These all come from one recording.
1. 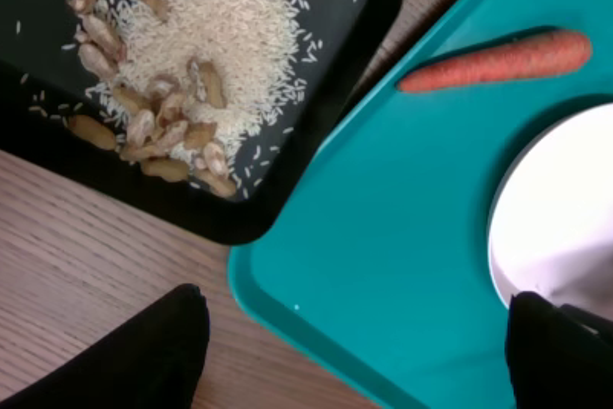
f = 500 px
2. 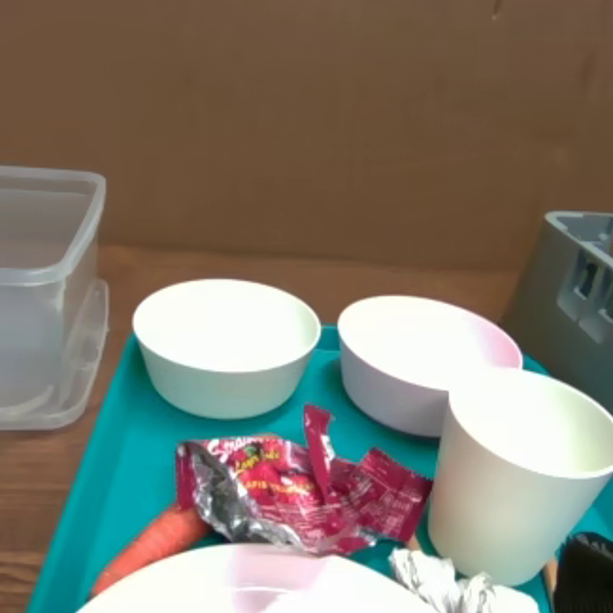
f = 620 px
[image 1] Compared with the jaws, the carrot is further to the right in the image.
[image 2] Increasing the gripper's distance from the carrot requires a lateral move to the right.
